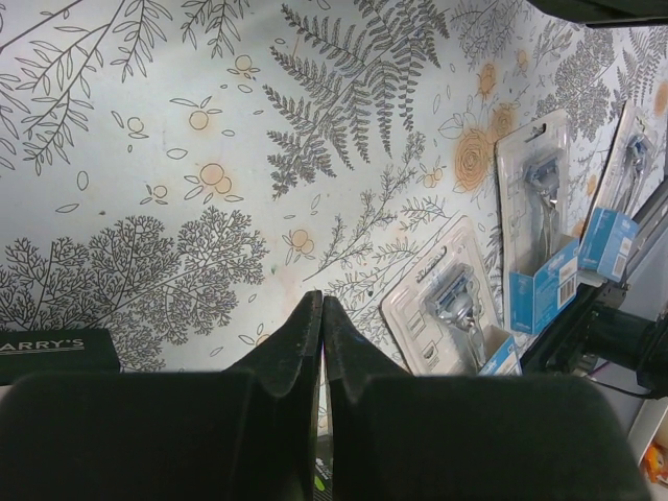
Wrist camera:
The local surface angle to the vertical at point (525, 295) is 12°.
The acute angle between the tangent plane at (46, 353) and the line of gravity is 6°.
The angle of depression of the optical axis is 50°.
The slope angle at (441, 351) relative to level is 1°.
